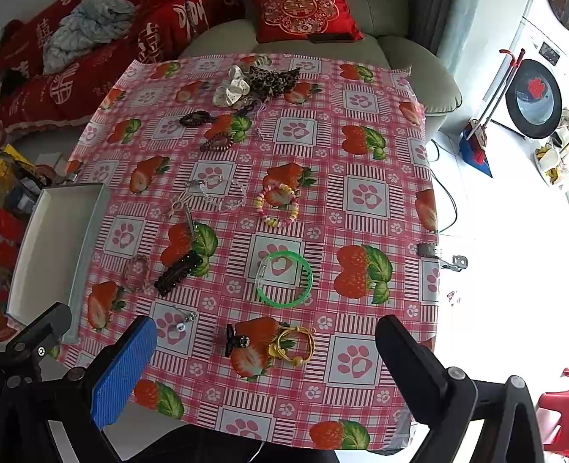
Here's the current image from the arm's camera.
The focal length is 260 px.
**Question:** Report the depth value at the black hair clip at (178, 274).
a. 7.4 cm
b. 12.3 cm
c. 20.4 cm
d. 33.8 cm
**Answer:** d

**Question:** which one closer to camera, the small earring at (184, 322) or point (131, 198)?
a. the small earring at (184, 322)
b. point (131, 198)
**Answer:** a

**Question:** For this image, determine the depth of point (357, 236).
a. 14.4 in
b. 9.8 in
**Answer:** a

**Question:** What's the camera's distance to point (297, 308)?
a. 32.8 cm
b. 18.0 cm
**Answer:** a

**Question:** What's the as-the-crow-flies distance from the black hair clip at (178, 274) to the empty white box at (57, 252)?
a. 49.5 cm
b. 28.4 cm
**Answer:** b

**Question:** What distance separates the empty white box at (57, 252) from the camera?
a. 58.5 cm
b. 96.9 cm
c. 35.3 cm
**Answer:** c

